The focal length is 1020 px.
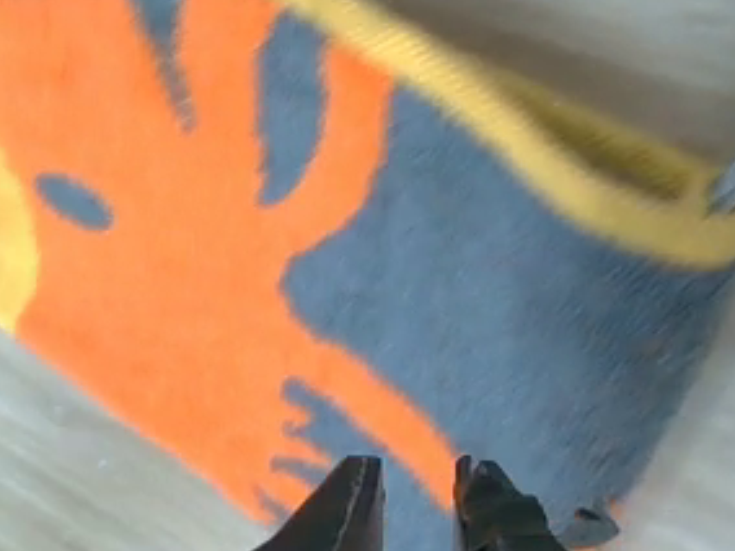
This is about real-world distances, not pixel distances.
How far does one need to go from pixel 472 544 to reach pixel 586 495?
9.6 cm

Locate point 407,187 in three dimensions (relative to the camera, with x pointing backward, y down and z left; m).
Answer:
(-0.190, -0.016, -0.008)

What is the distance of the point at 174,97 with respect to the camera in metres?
0.216

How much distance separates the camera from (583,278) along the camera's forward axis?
17.6cm

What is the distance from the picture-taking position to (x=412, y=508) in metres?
0.213

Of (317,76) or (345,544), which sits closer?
(345,544)

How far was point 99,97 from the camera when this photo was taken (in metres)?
0.228

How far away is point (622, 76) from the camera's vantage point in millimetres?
175

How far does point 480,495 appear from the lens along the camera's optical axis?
4.74 inches

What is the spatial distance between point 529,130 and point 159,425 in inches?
5.23

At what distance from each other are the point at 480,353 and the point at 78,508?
17.9cm

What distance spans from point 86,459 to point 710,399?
197mm

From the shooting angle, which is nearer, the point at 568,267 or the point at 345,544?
the point at 345,544

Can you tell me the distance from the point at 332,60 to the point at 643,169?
6.1 cm

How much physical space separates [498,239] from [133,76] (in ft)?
0.293

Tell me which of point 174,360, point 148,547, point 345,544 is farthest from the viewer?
point 148,547

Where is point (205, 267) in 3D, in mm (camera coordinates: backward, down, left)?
(-229, -1, 36)

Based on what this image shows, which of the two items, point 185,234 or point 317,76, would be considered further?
point 185,234

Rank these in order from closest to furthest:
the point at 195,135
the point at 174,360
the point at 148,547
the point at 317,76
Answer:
the point at 317,76 < the point at 195,135 < the point at 174,360 < the point at 148,547

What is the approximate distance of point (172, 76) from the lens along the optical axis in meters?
0.215

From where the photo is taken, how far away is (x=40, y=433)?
319mm

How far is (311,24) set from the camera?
0.636 feet

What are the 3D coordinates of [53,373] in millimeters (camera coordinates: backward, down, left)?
(-305, 30, 93)
